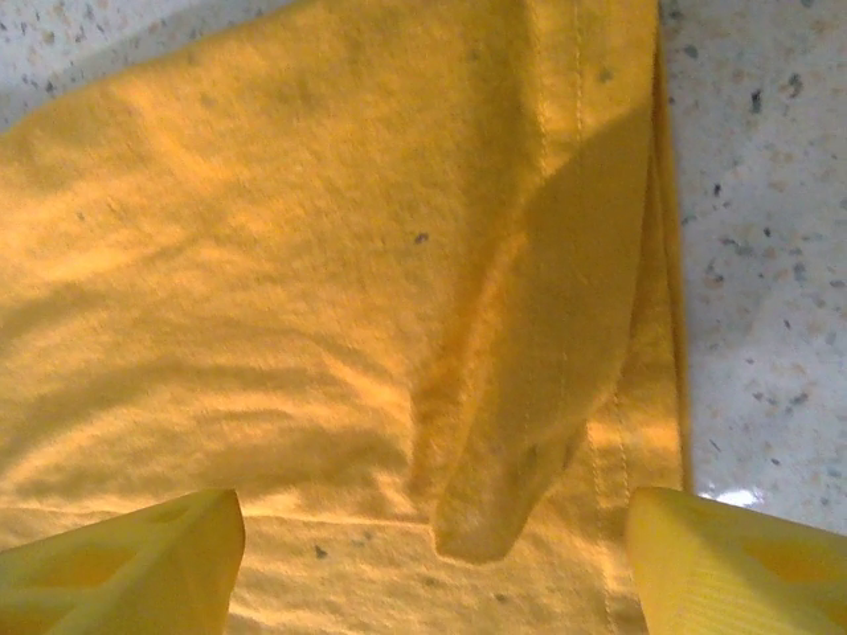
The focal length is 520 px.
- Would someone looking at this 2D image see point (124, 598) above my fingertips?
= no
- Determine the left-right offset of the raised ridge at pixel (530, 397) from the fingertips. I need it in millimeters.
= right by 23
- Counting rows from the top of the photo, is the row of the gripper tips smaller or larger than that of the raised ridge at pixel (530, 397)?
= larger
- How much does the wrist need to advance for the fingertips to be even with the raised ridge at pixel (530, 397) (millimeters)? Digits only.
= 33
